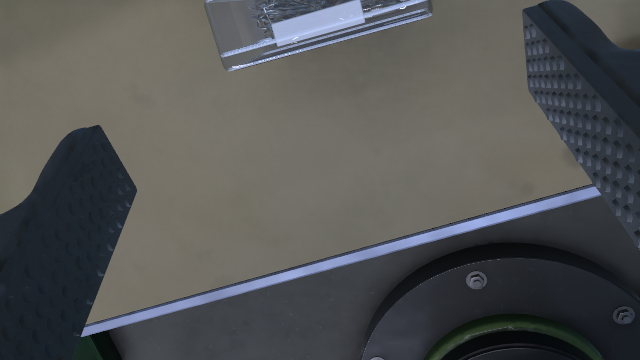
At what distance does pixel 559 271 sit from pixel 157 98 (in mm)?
618

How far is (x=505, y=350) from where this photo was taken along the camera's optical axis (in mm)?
694

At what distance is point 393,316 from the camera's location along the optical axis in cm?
77.4

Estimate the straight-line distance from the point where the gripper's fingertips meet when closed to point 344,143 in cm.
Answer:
9.5

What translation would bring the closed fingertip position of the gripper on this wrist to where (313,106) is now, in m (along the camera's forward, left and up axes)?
(0.091, 0.001, 0.012)

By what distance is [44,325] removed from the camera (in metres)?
0.11

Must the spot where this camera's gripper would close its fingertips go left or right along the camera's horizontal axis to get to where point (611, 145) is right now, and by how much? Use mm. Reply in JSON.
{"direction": "right", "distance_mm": 50}

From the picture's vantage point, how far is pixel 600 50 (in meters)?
0.11

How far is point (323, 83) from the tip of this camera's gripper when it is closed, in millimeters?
90

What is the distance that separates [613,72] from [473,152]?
0.13 metres

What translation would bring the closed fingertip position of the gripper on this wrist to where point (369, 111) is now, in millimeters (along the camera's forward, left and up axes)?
(89, -22, 10)

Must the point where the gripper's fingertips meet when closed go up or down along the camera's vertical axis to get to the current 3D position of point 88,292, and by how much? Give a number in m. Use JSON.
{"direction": "down", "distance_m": 0.042}

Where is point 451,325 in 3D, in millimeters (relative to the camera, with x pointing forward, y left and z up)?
(766, -174, -192)

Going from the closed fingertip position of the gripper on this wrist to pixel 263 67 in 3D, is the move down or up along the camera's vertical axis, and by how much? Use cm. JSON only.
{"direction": "up", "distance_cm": 2.8}

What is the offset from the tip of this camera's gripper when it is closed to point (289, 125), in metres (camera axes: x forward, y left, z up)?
(0.095, 0.011, 0.005)

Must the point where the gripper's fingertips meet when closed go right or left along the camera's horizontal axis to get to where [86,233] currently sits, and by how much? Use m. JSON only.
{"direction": "left", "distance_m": 0.050}

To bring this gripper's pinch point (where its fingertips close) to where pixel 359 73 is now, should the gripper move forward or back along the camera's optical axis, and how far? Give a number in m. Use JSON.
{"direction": "forward", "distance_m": 0.085}

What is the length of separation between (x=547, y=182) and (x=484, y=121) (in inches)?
1.41

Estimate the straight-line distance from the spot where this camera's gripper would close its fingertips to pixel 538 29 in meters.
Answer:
0.06

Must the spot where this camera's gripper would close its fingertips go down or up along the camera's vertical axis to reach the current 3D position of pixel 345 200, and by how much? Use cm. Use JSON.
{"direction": "down", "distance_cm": 2.7}
